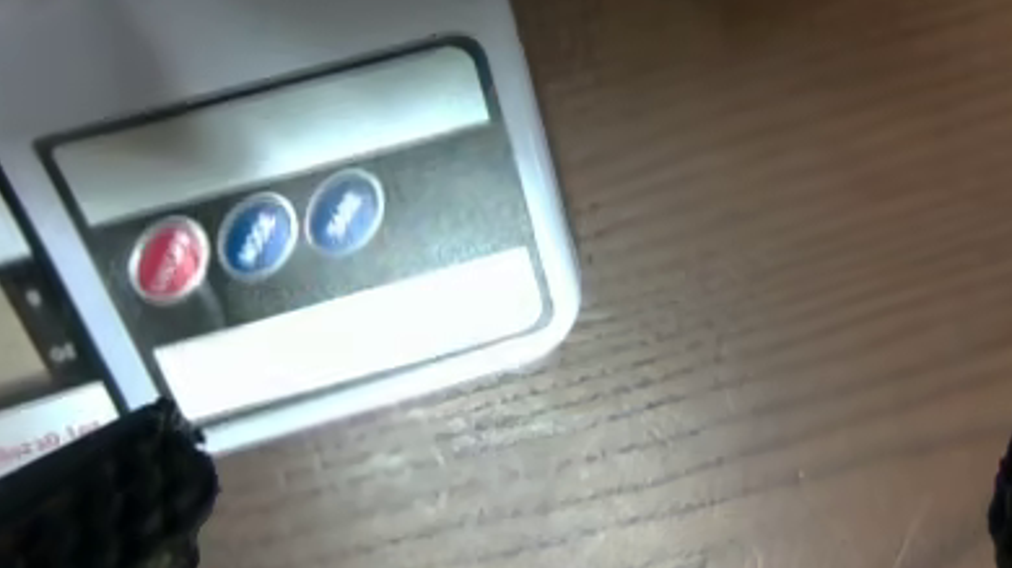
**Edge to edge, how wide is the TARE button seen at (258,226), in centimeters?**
1.5 centimeters.

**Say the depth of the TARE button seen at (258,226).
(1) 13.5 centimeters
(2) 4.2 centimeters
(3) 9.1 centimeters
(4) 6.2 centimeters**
(1) 13.5 centimeters

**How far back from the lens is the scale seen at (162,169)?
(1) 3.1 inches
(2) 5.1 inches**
(2) 5.1 inches

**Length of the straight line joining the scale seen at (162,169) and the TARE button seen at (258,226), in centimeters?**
1.6 centimeters.

